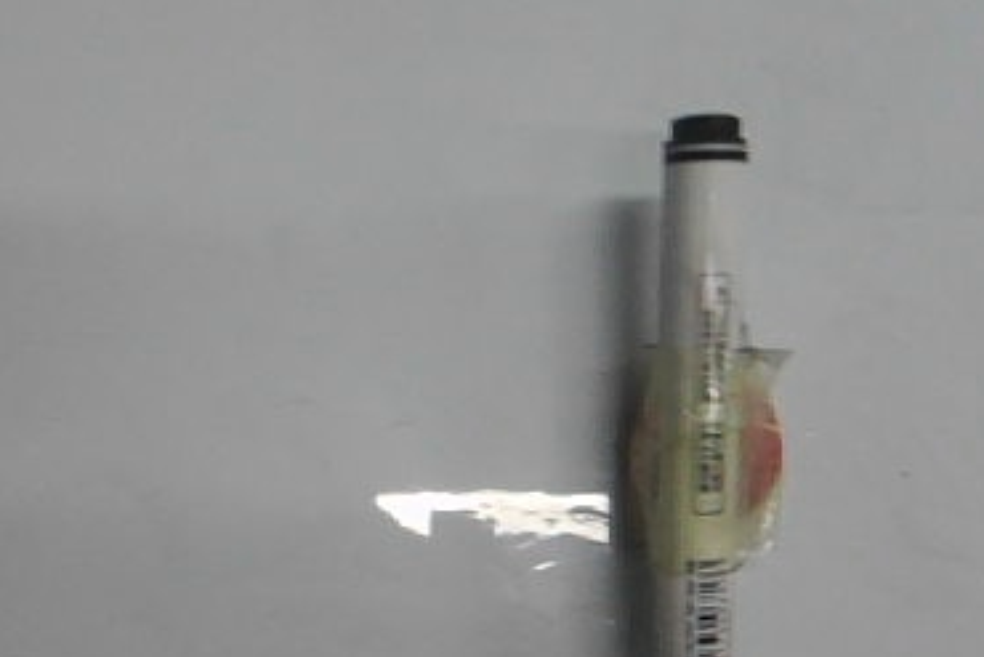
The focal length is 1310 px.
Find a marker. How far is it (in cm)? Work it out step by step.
Location: (711, 445)
Opposite edges: (633, 479), (777, 483)
Apparent size = √((777 − 633)² + (483 − 479)²) = 144 px
Physical size ≈ 2.8 cm
Distance from the camera = focal length × physical size / apparent size = 1310 × 2.8 / 144 = 25.5 cm
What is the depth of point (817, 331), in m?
0.27
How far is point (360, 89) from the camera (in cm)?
25.3
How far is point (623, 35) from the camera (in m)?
0.26
